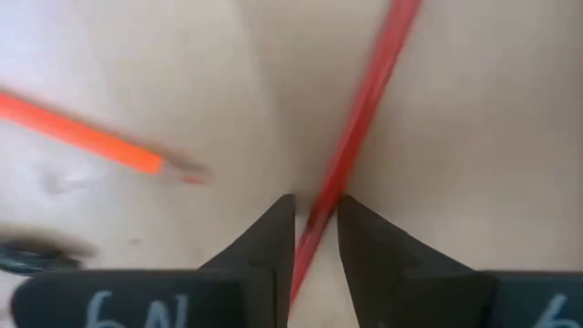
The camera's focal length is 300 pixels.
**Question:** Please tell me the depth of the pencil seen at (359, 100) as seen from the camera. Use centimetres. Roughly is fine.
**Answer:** 9 centimetres.

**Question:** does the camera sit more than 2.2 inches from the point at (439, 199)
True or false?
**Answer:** True

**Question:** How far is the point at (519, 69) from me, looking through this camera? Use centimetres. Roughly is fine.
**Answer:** Depth: 9 centimetres.

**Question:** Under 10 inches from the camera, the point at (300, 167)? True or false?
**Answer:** True

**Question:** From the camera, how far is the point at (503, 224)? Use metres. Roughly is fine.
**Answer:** Maybe 0.10 metres.

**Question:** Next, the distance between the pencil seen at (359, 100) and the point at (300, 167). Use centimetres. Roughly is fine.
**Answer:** That's roughly 3 centimetres.

